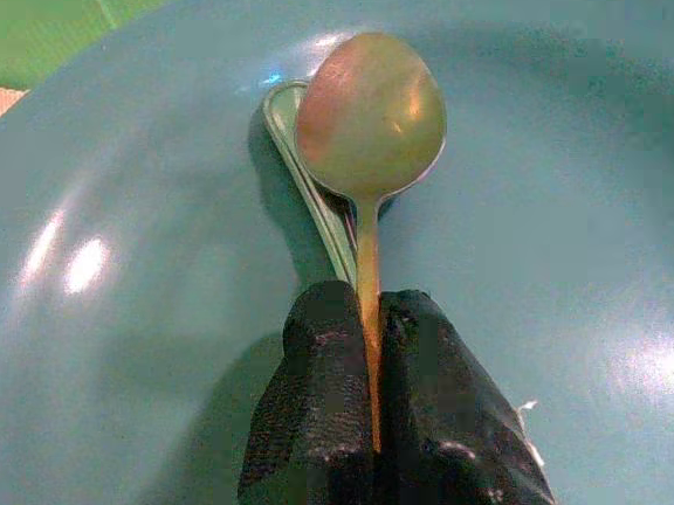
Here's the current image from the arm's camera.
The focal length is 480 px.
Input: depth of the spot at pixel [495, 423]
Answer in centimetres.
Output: Looks like 6.2 centimetres.
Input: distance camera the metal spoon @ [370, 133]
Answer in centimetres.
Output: Roughly 11.2 centimetres.
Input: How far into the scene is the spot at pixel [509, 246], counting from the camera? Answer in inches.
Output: About 4.5 inches from the camera.
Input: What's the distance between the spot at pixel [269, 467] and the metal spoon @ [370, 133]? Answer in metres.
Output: The distance is about 0.077 metres.
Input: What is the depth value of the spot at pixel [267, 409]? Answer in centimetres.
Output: I'd estimate 6.8 centimetres.
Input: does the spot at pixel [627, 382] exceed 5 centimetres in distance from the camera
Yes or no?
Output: Yes
